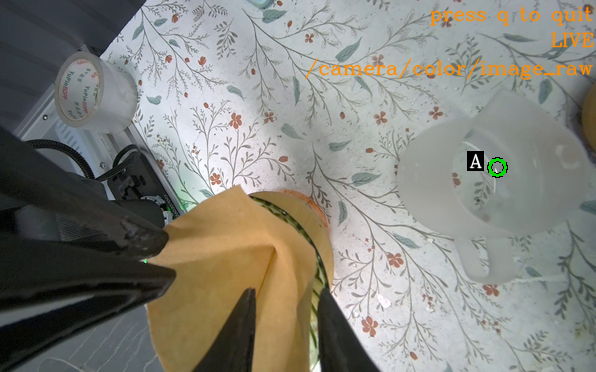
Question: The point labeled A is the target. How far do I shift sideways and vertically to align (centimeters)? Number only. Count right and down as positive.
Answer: (21.2, -0.5)

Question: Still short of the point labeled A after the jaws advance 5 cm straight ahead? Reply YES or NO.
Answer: YES.

